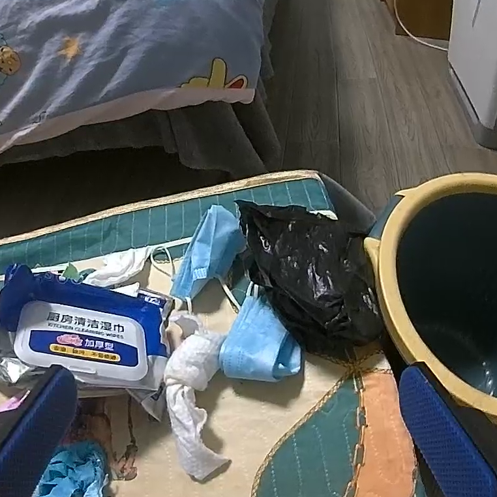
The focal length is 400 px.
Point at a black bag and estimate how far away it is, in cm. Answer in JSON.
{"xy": [308, 277], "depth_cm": 29.1}
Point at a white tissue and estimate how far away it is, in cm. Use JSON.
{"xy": [191, 393], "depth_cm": 28.2}
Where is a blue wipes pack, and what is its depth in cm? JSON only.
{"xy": [87, 338], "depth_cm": 26.9}
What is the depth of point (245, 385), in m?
0.306
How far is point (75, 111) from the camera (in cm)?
53.9
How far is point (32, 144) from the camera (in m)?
0.681
